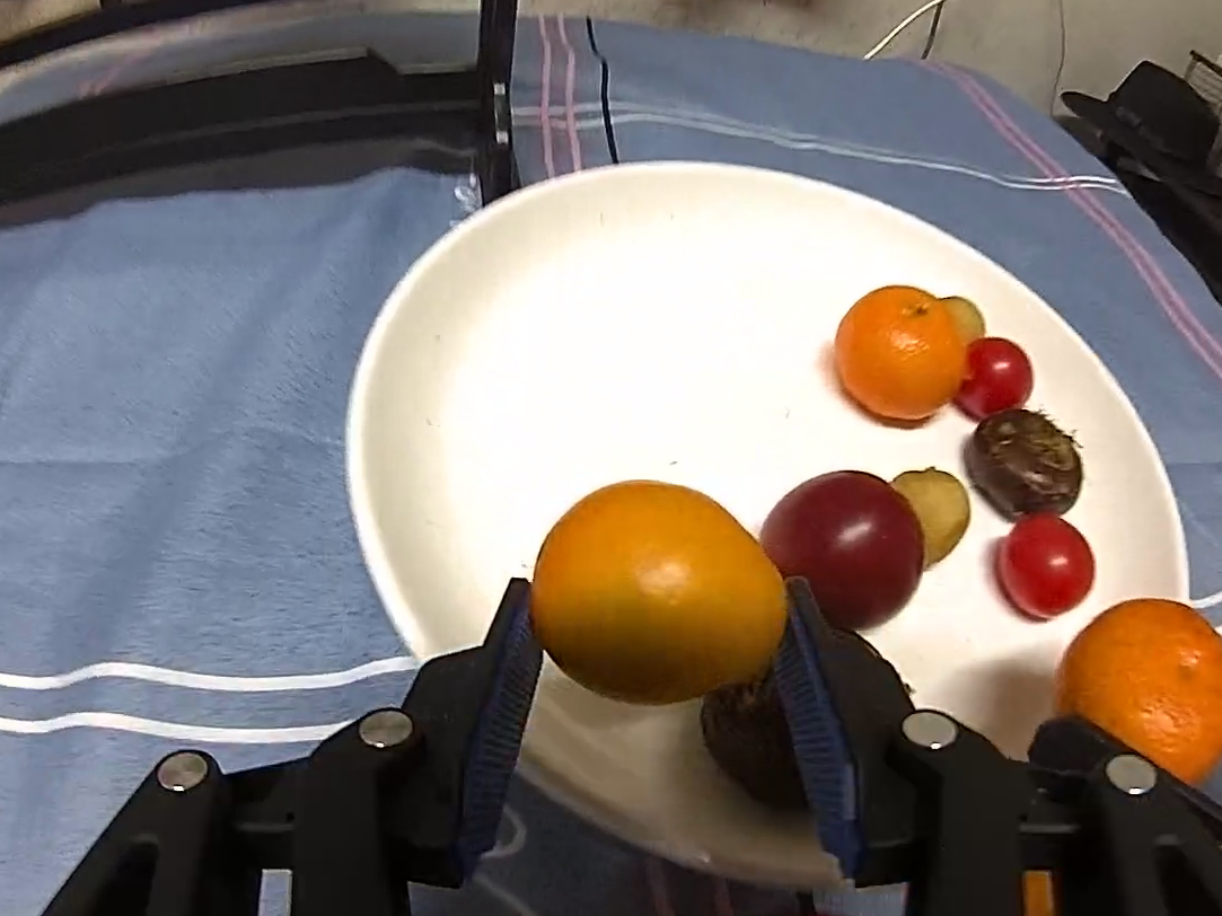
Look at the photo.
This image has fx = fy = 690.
> In the image, is the plate at <631, 318> up or down from the dark brown fruit at <1019, 461>?
up
> Along the camera's axes, how far is it from the dark brown fruit at <1019, 461> to the blue cloth at <142, 375> in each of left/right, up/down and forward/back? A rough figure will do.
left 0.29 m, up 0.03 m, back 0.01 m
> Fingers open to 0.028 m. Is the orange at <656, 593> narrow enough for them? Write 1 for yes and 0 for no.
0
> The blue cloth at <142, 375>: which way does the plate at <631, 318> have to move to get there, right or left?
left
> Regarding the picture, is the orange at <656, 593> down or up from the blue cloth at <142, 375>?
down
> left or right: which way does the dark brown fruit at <1019, 461> go to reach the orange at <656, 593>?
left
